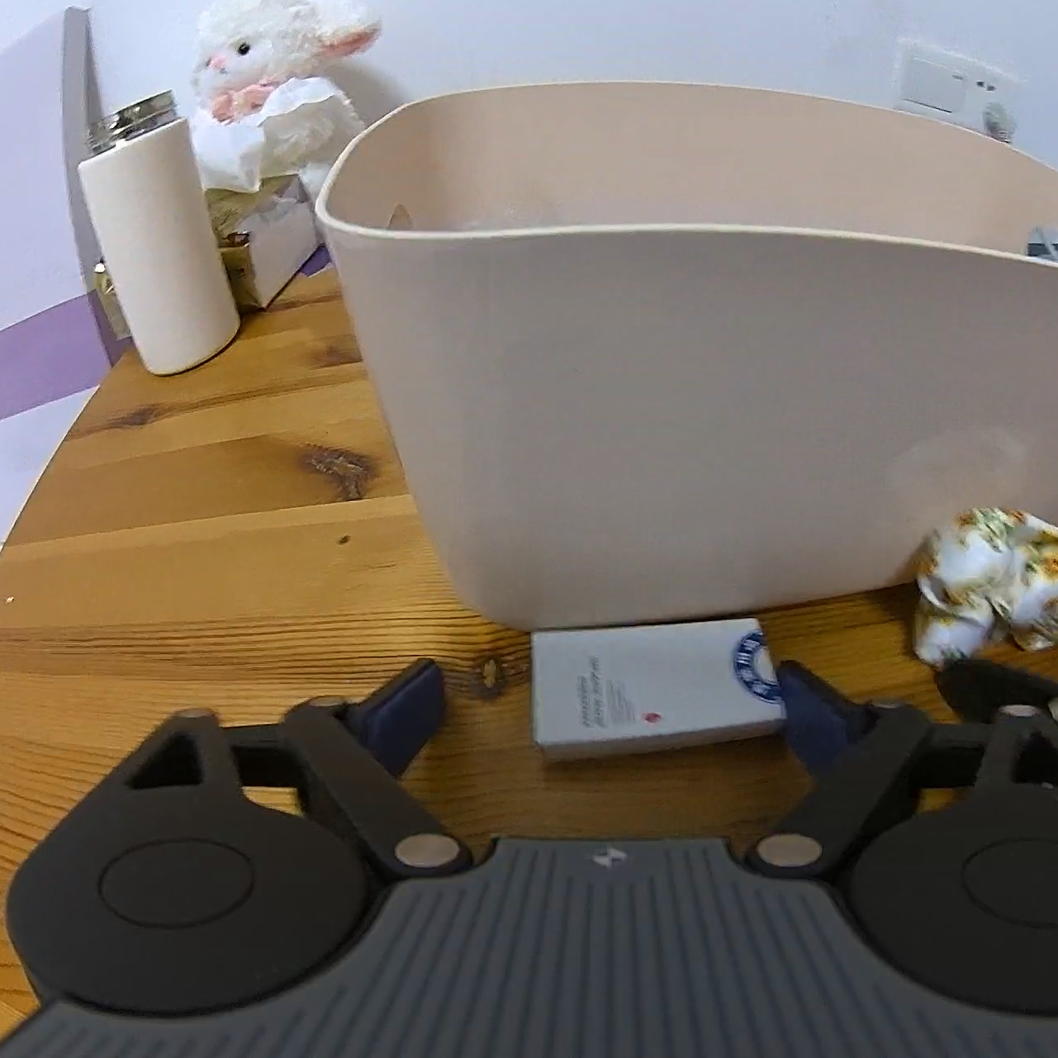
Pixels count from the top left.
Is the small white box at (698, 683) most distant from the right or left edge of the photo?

left

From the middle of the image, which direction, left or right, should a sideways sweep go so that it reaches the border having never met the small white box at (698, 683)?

left

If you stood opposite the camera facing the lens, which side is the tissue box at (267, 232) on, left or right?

right

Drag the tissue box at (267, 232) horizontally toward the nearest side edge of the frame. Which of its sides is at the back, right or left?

right

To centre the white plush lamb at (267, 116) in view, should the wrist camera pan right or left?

left

